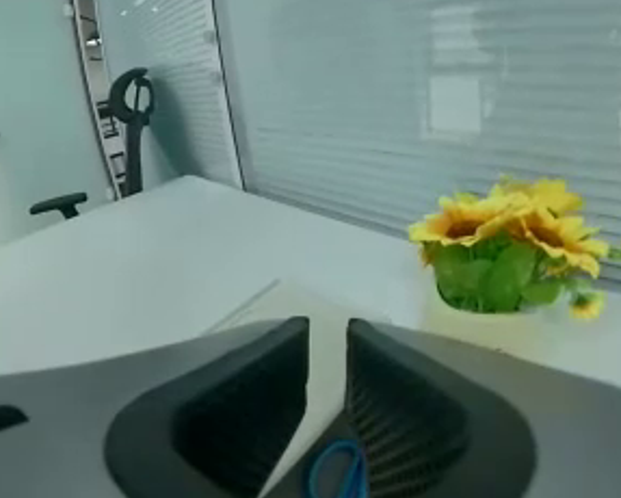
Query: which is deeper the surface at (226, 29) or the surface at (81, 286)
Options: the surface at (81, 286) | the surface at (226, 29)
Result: the surface at (226, 29)
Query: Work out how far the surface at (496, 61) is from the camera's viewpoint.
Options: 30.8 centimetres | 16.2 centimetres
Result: 30.8 centimetres
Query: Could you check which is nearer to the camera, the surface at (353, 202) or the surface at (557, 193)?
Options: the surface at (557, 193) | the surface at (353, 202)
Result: the surface at (557, 193)
